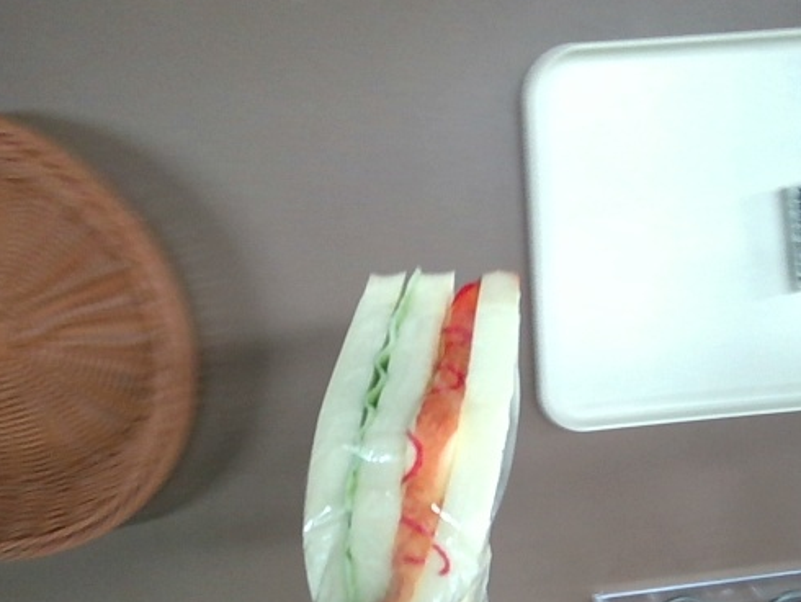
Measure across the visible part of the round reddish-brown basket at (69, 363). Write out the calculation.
Actual span ≈ 25.7 cm
Edges: (69, 156), (69, 547)
Apparent span = 547 - 156 = 391 px
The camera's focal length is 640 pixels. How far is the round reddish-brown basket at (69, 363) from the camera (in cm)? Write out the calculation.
Distance from the camera = focal length · actual span / apparent span = 640 · 25.7 / 391 = 42.1 cm
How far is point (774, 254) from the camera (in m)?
0.460
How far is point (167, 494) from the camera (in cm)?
48.7
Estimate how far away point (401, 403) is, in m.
0.154
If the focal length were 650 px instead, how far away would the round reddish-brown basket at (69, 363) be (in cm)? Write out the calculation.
Distance from the camera = focal length · actual span / apparent span = 650 · 25.7 / 391 = 42.7 cm
